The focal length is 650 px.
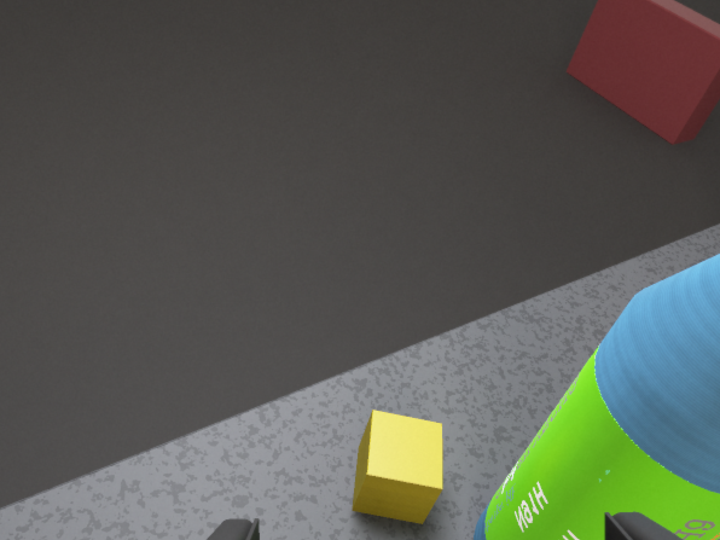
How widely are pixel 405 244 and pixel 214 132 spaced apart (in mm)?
556

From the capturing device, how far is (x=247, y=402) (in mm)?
1039

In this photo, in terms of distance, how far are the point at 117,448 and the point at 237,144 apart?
0.836 metres

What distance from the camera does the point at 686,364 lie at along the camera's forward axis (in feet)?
0.531

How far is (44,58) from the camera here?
1659 mm

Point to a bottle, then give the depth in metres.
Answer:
[638,428], 0.174 metres

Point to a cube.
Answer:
(399, 468)

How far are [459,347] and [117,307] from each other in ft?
2.993

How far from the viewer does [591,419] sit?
190mm

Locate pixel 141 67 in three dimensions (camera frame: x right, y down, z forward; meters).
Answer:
(-0.582, -0.542, 1.727)

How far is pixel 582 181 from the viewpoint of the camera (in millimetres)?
1759

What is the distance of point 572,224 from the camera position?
1.599m

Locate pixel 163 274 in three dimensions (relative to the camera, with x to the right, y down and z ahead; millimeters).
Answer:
(-364, 9, 1202)

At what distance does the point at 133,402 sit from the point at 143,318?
0.570 feet

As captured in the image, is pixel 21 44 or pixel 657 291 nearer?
pixel 657 291

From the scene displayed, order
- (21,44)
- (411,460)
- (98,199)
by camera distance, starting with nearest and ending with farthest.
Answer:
(411,460) < (98,199) < (21,44)

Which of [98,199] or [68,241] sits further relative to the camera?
[98,199]

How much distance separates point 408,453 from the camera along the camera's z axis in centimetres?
25.7

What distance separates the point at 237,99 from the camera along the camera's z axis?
1.705m
